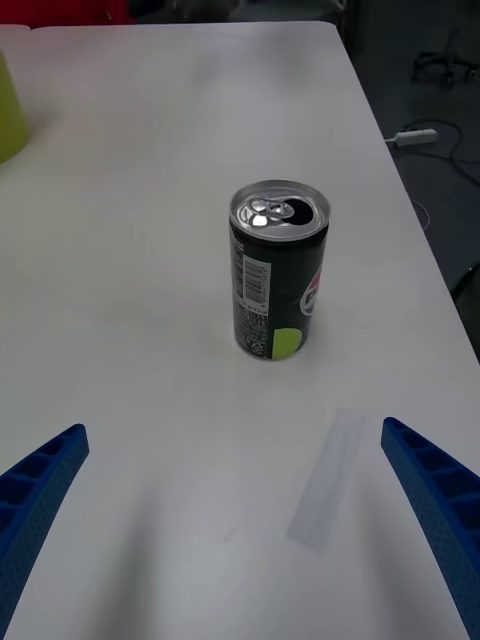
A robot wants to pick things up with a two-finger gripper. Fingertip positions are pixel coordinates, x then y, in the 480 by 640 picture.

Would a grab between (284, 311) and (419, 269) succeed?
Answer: No

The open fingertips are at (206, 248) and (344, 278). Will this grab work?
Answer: Yes

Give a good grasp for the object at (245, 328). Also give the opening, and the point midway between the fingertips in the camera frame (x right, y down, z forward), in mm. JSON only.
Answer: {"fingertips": [[212, 249], [343, 256]], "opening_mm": 74, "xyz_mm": [22, -39, 223]}

